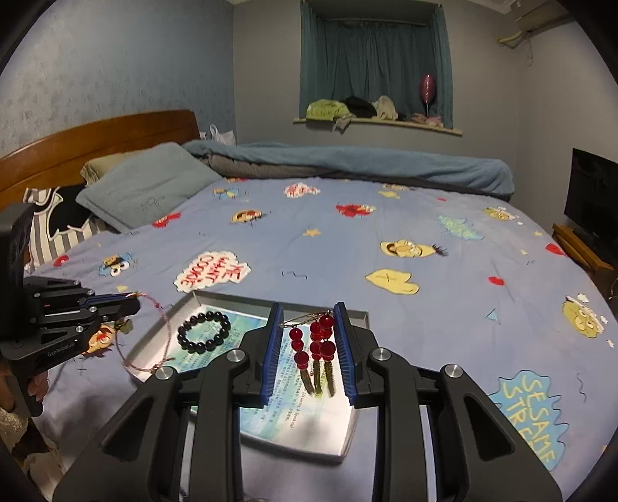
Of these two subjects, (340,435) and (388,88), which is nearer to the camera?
(340,435)

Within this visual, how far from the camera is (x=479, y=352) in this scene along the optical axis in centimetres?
23.9

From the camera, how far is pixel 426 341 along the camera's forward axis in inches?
11.00

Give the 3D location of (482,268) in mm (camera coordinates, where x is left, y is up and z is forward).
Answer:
(-377, -33, 405)

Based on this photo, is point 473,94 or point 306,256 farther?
point 473,94

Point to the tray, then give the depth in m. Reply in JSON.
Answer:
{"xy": [359, 314], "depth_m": 0.301}

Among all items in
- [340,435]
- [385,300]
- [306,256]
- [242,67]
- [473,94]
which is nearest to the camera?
[340,435]

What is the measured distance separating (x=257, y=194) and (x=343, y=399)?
0.850 meters

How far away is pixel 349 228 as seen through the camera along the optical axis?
2.040 feet

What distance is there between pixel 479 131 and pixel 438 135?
1.455ft

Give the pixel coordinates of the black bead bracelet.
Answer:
[204, 333]

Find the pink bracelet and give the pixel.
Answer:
[155,335]

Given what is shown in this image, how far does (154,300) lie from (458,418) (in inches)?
19.02

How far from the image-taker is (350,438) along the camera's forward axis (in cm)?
17.3

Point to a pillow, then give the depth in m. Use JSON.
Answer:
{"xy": [147, 194], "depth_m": 0.794}

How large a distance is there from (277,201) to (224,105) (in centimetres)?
181.3

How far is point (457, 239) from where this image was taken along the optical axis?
53.0 cm

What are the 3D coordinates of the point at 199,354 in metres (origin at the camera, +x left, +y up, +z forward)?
(0.150, -0.142, 0.289)

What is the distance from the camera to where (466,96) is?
1439mm

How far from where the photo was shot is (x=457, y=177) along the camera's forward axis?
89.1 centimetres

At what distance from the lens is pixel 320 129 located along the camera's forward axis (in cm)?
204.5
